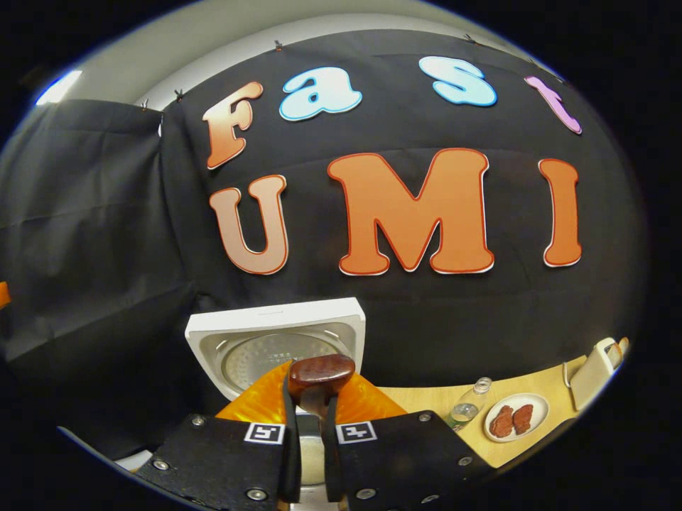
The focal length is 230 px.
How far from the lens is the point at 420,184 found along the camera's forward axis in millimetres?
443

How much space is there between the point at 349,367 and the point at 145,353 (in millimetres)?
895

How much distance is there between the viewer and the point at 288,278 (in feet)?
1.879

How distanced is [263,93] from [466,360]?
0.977 metres

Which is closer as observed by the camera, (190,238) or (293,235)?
(293,235)

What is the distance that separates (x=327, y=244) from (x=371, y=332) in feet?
0.880

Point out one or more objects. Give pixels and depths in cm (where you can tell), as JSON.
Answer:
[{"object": "pale container", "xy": [594, 372]}, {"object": "white plate", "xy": [517, 419]}, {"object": "wooden spoon", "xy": [321, 374], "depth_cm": 9.5}, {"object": "rice cooker", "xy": [278, 341], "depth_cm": 26.9}, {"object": "wooden table", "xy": [420, 401], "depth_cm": 46.9}, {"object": "small glass bottle", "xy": [469, 404]}]

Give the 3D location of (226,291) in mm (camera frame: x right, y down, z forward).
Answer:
(-367, 133, 662)

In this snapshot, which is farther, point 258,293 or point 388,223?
point 258,293

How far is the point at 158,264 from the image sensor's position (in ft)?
1.887

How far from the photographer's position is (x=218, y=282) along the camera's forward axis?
0.654 meters

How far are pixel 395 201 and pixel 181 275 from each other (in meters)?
0.742

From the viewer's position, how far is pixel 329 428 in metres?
0.066

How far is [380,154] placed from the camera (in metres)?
0.446

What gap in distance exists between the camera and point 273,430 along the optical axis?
59 millimetres

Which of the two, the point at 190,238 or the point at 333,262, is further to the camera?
the point at 190,238

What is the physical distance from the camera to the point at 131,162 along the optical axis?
475 mm

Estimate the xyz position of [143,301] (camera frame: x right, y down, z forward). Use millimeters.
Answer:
(-692, 188, 560)
